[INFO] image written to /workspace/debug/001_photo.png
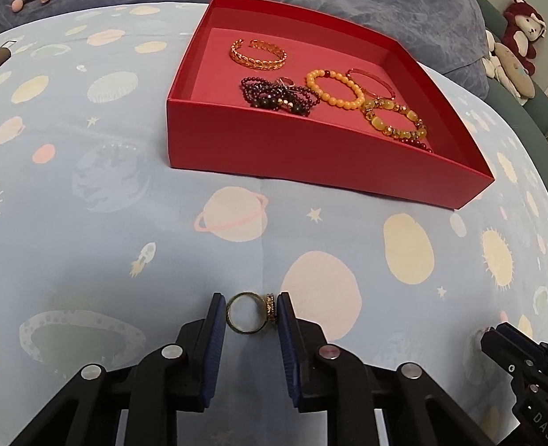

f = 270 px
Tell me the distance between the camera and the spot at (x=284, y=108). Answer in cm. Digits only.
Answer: 20.7
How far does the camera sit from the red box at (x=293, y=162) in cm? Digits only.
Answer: 15.4
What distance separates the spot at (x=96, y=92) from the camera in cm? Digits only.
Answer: 17.4
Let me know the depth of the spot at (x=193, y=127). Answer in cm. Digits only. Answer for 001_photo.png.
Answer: 12.6
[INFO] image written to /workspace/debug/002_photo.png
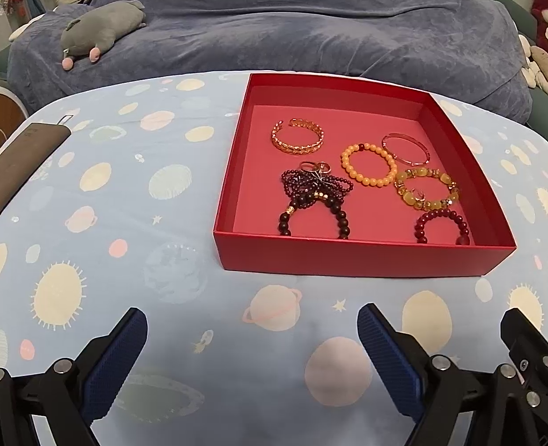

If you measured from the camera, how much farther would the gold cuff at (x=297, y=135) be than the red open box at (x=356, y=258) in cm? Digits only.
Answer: 12.5
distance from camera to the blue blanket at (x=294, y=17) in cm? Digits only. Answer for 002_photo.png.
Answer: 80.8
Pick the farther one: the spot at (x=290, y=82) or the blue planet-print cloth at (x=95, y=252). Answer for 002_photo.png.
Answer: spot at (x=290, y=82)
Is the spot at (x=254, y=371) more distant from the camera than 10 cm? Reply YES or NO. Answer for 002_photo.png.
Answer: YES
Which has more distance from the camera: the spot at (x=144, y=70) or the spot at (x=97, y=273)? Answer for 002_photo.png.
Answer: spot at (x=144, y=70)
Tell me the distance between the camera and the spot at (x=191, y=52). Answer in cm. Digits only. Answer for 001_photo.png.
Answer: 15.1
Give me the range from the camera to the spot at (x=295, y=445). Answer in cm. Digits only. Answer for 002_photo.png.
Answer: 13.0
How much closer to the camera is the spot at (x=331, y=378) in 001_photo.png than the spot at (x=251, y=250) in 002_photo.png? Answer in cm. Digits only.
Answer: 10.4
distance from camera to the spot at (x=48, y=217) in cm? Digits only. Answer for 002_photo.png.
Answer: 23.2
